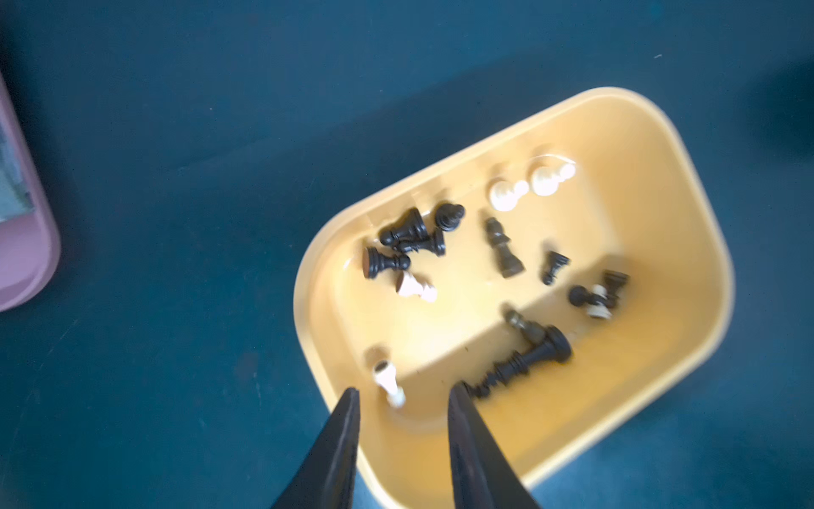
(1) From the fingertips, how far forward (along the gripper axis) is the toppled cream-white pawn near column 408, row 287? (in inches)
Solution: 4.0 inches
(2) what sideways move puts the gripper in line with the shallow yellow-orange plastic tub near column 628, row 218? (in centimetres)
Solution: right by 16.4 centimetres
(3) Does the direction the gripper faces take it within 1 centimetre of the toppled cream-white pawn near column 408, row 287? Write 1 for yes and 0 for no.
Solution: 0
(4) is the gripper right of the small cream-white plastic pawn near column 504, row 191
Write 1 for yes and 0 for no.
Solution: 0
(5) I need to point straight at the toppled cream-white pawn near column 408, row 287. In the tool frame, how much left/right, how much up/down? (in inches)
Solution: right by 0.1 inches; down by 0.9 inches
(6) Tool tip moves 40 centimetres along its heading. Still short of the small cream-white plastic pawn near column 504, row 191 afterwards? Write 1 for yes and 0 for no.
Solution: 0
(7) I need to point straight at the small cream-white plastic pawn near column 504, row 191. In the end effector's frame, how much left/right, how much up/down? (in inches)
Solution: right by 2.9 inches; up by 1.1 inches
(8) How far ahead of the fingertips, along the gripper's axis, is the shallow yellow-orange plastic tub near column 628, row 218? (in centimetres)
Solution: 13.2 centimetres
